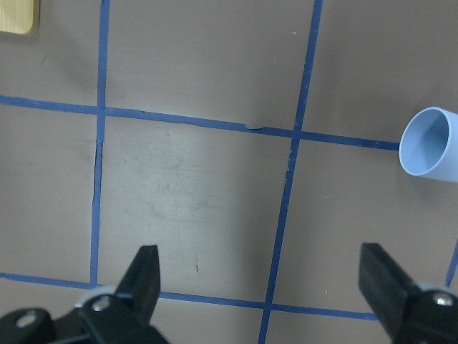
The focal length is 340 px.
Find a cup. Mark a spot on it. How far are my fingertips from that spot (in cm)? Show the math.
Where the fingertips would meet: at (259, 252), depth ≈ 15.9 cm
Cup: at (428, 147), depth ≈ 40.7 cm
Forward = object depth − fingertip depth = 40.7 − 15.9 = 24.8 cm
Right of the fingertips ≈ 22.4 cm
Down from the fingertips ≈ -6.7 cm
Total distance = √(forward² + right² + down²) = √(24.8² + 22.4² + (-6.7)²) = 34.1 cm
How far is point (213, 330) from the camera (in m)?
0.47
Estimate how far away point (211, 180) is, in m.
0.42
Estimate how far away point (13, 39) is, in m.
0.39
